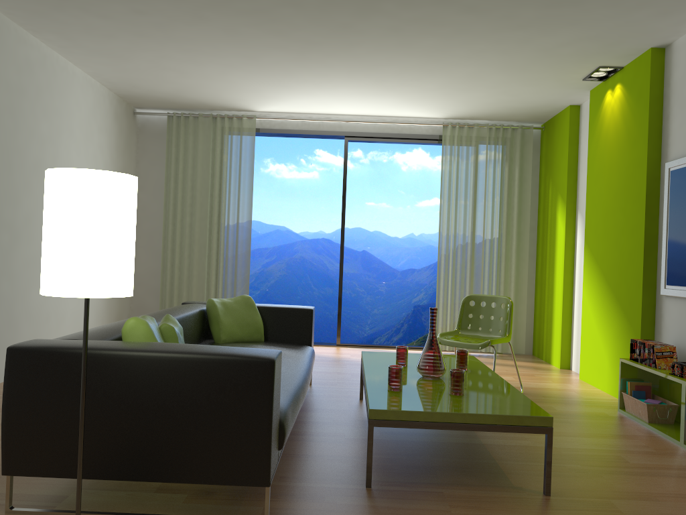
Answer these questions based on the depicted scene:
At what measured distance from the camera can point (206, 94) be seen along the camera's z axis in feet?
19.9

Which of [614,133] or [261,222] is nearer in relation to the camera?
[614,133]

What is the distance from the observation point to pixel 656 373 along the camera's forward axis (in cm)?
373

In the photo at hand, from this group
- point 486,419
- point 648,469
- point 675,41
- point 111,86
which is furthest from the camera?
point 111,86

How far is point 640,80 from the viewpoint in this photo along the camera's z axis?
4.49 metres

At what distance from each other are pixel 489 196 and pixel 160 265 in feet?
12.6

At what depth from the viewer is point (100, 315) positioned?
606 cm

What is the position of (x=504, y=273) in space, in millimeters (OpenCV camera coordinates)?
(1813, 185, 6686)

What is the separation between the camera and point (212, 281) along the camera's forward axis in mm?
6716

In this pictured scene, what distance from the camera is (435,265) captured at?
12851 millimetres

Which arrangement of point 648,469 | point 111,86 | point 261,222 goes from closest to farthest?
point 648,469, point 111,86, point 261,222

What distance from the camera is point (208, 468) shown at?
2.20 meters

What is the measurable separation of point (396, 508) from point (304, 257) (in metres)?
10.7

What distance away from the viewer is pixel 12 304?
4.46 metres

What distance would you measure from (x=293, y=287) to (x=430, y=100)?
7.57m

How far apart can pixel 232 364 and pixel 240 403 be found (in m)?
0.15

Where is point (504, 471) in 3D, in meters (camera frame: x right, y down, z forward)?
(0.78, 1.04, 2.89)

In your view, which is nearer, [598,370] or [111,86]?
[598,370]

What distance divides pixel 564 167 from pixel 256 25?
346 centimetres

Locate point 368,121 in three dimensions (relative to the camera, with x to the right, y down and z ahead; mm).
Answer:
(284, -1540, 6711)

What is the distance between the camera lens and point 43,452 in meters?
2.20

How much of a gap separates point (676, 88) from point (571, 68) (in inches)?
35.5
